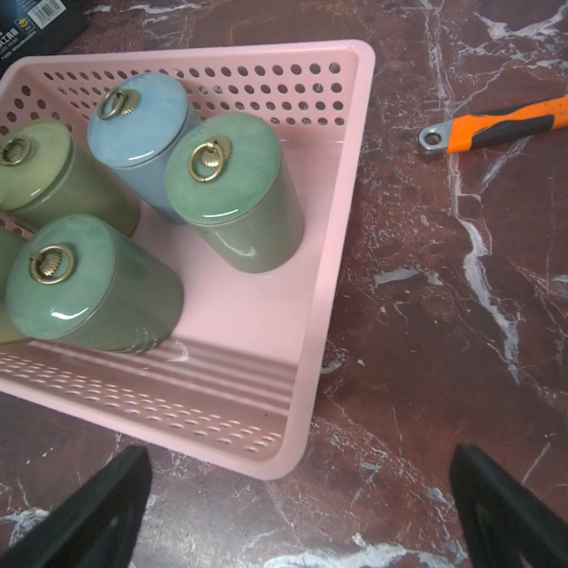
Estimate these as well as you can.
- Consider the pink basket seen at (335, 223). Is the adjustable wrench seen at (541, 116) to its right or its left in the image?
- right
- Which direction on screen, down or up, brings the pink basket seen at (335, 223) to the adjustable wrench seen at (541, 116)?
- up
- Would a 60 millimetres forward shift leave the gripper's fingertips beyond the pink basket seen at (335, 223)?
- no
- Does 90 millimetres of forward motion undershoot the adjustable wrench seen at (541, 116), in terms of where the gripper's fingertips end up?
- yes
